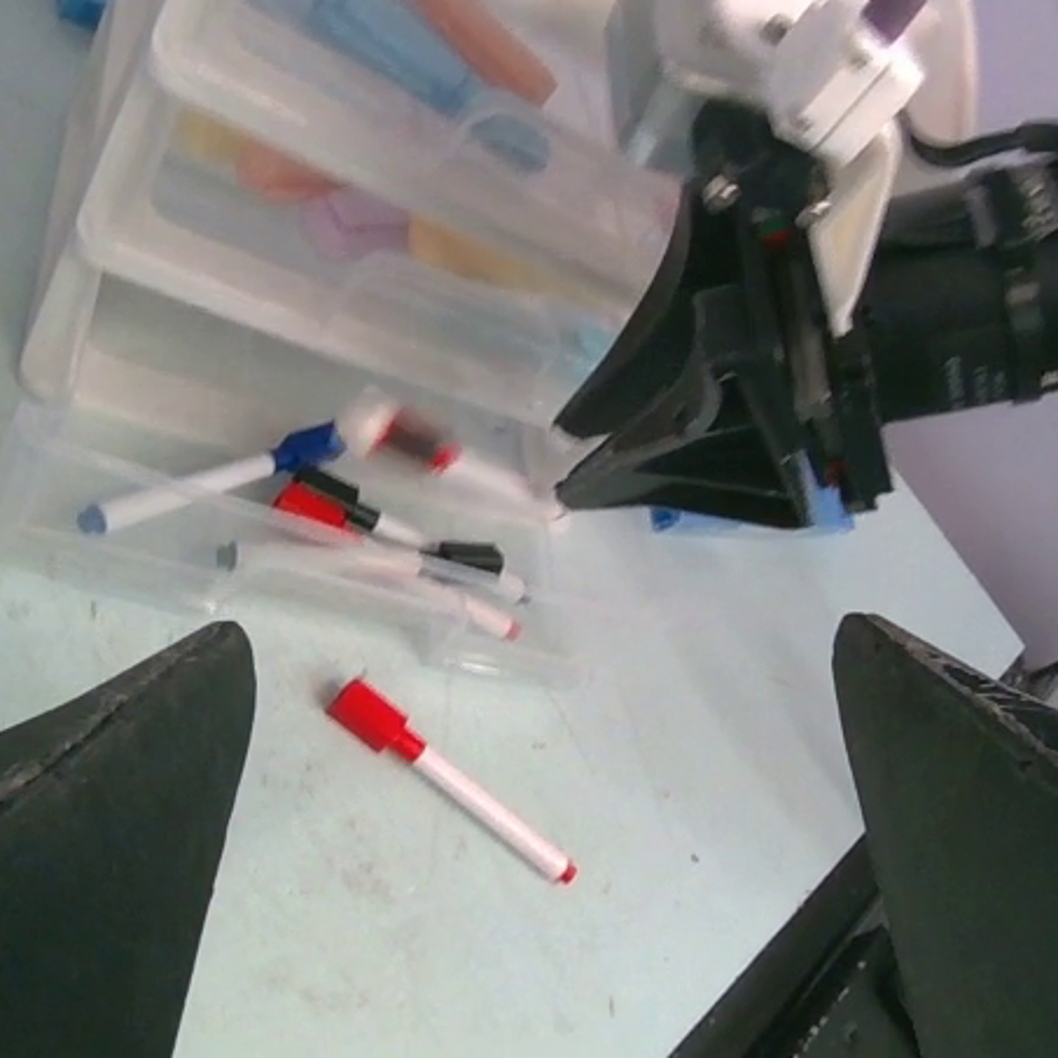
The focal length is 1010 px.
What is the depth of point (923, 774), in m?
0.113
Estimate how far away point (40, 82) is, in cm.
42.3
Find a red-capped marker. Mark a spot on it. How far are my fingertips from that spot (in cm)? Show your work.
Where the fingertips would meet: pixel (541, 639), depth ≈ 14.9 cm
Red-capped marker: pixel (363, 713), depth ≈ 33.8 cm
Forward = object depth − fingertip depth = 33.8 − 14.9 = 18.9 cm
Right of the fingertips ≈ -6.2 cm
Down from the fingertips ≈ 4.8 cm
Total distance = √(forward² + right² + down²) = √(18.9² + (-6.2)² + 4.8²) = 20.5 cm
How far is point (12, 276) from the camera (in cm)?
36.1
